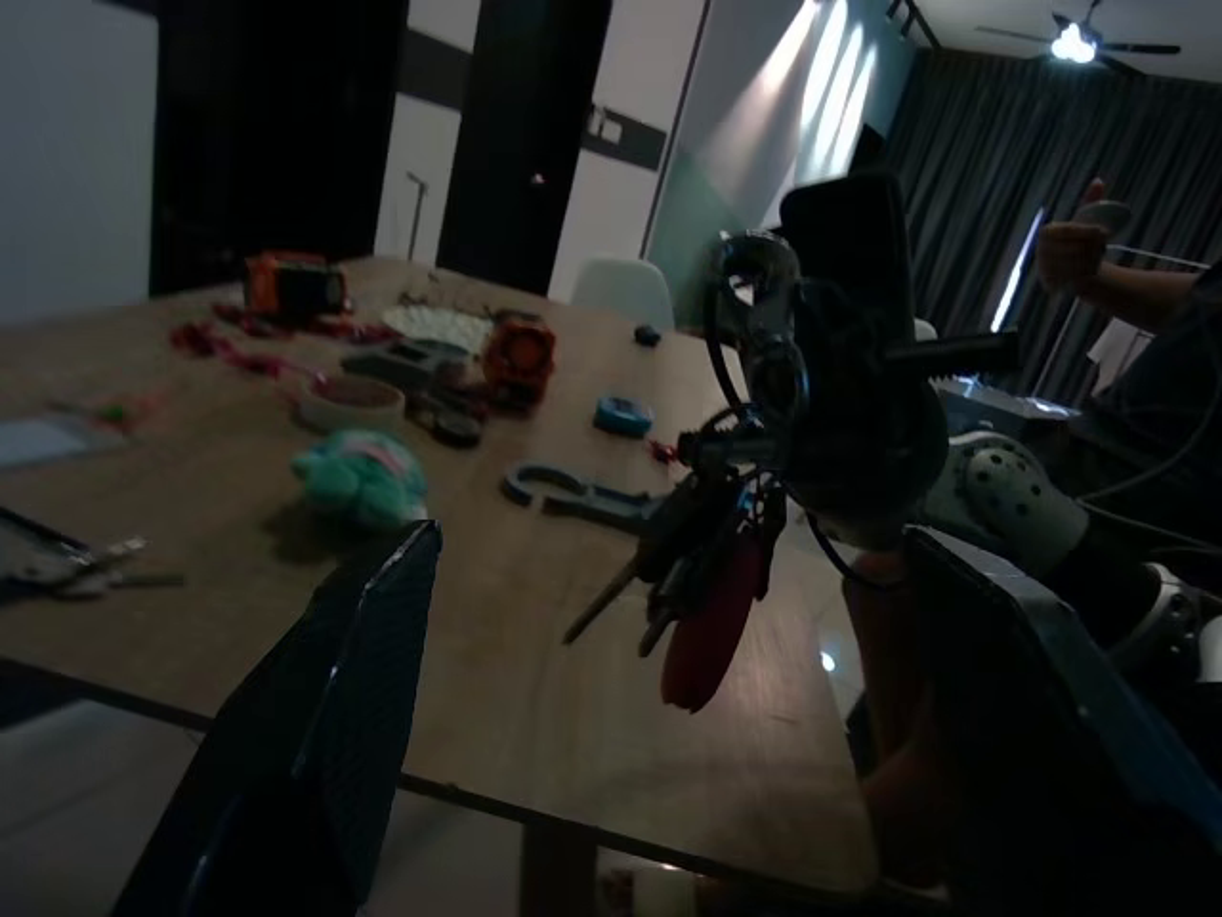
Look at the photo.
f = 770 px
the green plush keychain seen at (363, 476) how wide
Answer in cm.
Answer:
7.6 cm
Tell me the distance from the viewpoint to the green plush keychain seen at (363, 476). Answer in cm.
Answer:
Maybe 44.3 cm.
